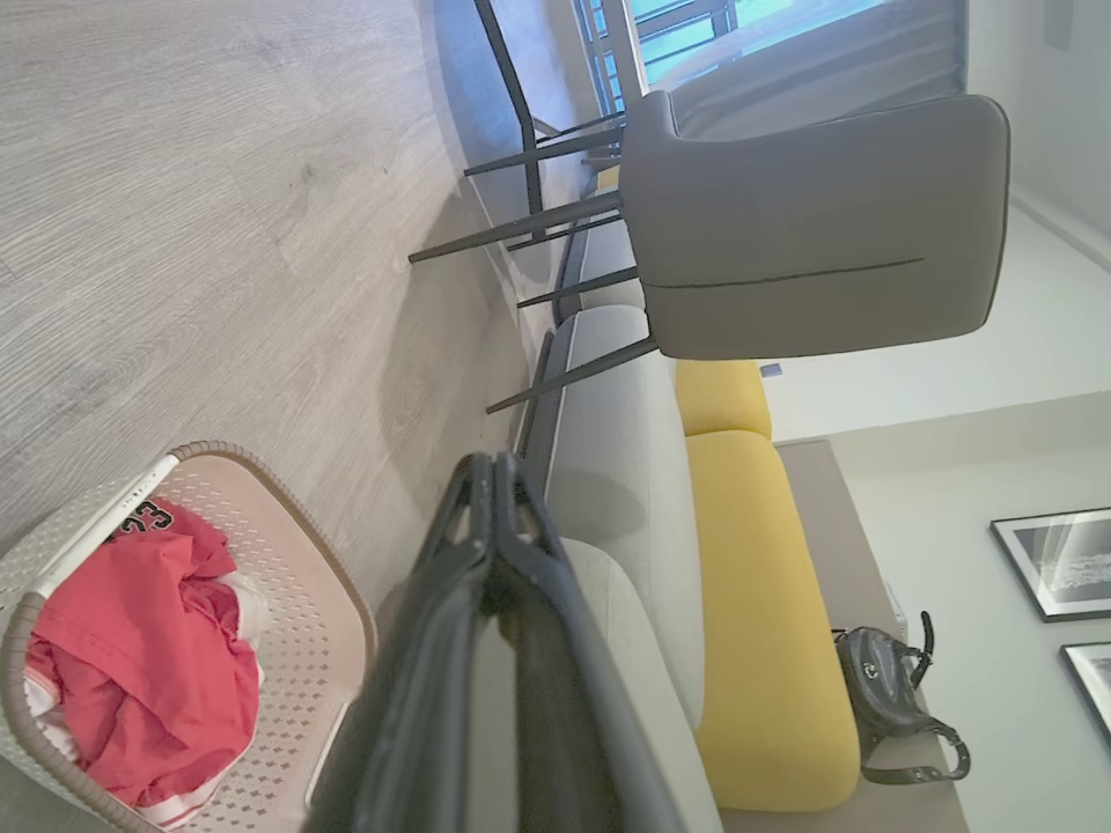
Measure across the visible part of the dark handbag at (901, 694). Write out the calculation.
Real span ≈ 40.4 cm
Endpoints: (889, 634), (919, 784)
Span in the image = √((919 - 889)² + (784 - 634)²) = 153 px
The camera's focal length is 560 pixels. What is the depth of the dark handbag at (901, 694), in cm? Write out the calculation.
Depth = focal length · real span / span in the image = 560 · 40.4 / 153 = 147.9 cm
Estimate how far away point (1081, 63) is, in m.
2.540
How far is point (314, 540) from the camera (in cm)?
50.5
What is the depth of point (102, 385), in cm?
49.9
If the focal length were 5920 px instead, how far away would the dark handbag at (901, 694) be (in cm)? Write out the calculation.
Depth = focal length · real span / span in the image = 5920 · 40.4 / 153 = 1563.2 cm
